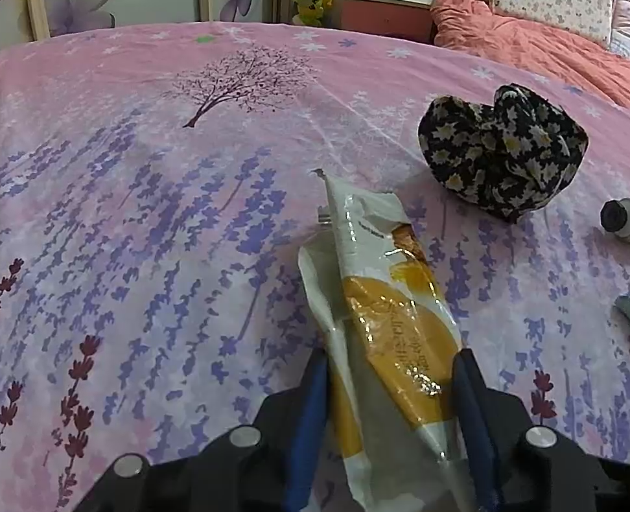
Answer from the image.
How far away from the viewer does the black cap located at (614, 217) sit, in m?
Approximately 0.165 metres.
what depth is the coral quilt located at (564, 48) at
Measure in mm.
It's roughly 1245 millimetres from the lens.
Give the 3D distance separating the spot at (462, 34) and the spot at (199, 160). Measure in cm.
Looks like 131.5 centimetres.
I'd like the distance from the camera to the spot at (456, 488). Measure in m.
Maybe 0.085 metres.
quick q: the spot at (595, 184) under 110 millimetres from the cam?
No
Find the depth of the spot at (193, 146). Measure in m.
Somewhere near 0.213 metres.
